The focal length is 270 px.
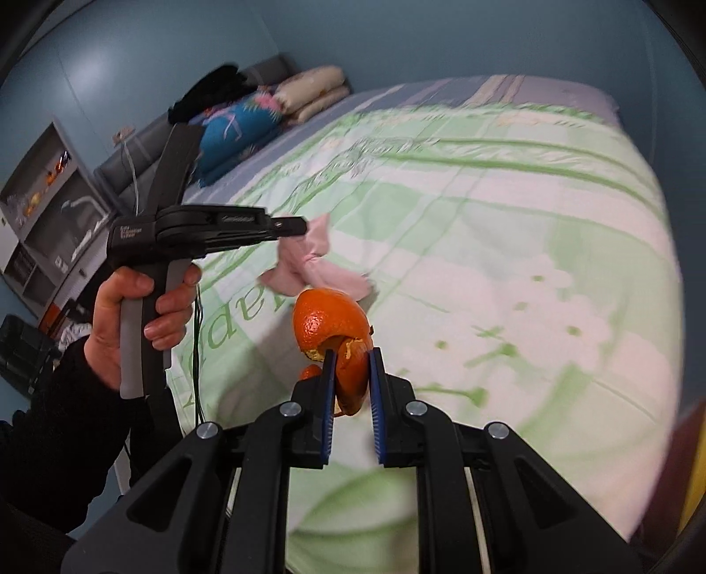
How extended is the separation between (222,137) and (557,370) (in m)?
1.54

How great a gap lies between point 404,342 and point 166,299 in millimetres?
198

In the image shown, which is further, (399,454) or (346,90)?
(346,90)

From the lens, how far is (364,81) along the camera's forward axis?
157.4 cm

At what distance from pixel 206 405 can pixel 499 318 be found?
0.33 m

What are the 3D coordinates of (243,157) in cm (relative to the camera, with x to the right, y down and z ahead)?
(-62.4, -73.6, 133.8)

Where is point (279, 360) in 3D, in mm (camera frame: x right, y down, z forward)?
(-78, 77, 272)

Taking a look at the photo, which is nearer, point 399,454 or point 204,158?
point 399,454

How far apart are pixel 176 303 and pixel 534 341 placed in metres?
0.27

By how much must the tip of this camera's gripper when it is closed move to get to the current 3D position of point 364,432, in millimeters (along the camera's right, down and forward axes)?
(7, 74, 56)

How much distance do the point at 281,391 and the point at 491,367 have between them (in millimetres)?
189

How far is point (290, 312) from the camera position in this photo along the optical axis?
31.9 cm

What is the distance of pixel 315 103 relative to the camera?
4.854 feet

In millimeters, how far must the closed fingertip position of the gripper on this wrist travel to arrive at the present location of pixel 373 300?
155

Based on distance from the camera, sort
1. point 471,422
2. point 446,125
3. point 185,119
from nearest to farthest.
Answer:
point 471,422
point 446,125
point 185,119

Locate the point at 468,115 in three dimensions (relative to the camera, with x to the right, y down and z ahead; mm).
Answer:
(275, -407, 509)

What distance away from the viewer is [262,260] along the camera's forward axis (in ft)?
1.42

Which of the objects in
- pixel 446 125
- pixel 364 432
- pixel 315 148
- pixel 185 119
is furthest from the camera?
pixel 185 119

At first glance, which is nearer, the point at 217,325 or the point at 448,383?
the point at 448,383

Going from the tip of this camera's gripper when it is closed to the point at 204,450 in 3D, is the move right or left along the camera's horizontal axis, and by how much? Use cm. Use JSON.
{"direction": "left", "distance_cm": 4.1}

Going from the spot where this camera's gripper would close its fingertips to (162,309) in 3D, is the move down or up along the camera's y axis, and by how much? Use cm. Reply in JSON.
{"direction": "up", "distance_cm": 2.0}

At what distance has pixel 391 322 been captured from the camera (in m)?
0.25

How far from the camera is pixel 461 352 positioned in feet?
0.66

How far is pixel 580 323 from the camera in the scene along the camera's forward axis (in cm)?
15.8

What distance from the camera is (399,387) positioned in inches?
3.60

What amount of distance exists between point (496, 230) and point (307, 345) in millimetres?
255

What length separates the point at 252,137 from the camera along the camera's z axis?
4.237 ft
